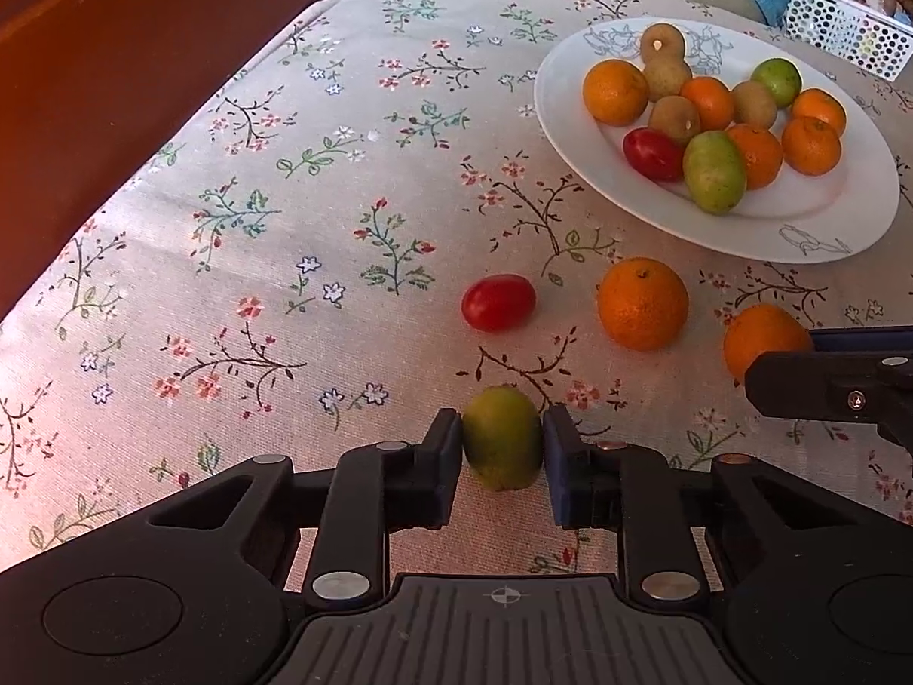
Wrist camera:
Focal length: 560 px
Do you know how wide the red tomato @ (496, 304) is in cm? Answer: Maybe 3 centimeters.
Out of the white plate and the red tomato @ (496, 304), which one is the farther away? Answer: The white plate is deeper.
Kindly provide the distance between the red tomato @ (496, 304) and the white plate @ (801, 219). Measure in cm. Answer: Roughly 15 centimeters in a straight line.
